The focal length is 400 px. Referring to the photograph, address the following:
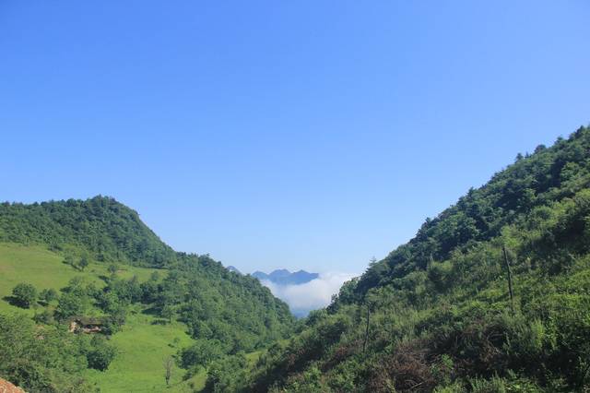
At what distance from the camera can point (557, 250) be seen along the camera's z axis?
2447cm

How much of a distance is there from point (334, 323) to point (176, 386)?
1602 inches

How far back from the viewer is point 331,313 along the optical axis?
209 ft

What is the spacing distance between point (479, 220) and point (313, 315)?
33456mm

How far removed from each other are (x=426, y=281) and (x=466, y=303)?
41.7 feet

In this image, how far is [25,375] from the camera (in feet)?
177

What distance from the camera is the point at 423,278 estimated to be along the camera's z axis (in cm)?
3772

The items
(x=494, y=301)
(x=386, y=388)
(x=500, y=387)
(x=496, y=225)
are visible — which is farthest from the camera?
(x=496, y=225)

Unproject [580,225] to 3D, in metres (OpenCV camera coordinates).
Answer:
(17.97, 1.83, 25.05)

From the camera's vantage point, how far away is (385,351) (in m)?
23.0

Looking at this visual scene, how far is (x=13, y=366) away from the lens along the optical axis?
5344 centimetres

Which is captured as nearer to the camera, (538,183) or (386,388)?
(386,388)

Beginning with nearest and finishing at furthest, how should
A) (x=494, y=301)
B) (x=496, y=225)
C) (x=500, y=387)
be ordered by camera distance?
(x=500, y=387) → (x=494, y=301) → (x=496, y=225)

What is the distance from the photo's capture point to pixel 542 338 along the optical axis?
15.4 meters

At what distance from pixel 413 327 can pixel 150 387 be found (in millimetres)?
65835

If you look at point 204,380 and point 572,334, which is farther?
point 204,380

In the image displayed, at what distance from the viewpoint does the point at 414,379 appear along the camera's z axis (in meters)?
18.0

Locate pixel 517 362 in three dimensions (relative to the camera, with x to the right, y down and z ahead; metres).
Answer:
(8.64, 6.42, 15.44)

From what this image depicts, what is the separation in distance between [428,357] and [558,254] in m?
11.1

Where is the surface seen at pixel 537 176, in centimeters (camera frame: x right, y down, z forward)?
(3744, -305, 6128)

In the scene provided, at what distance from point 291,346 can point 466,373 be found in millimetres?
23601

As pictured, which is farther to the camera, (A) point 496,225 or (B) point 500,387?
(A) point 496,225

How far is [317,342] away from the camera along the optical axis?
34219 millimetres
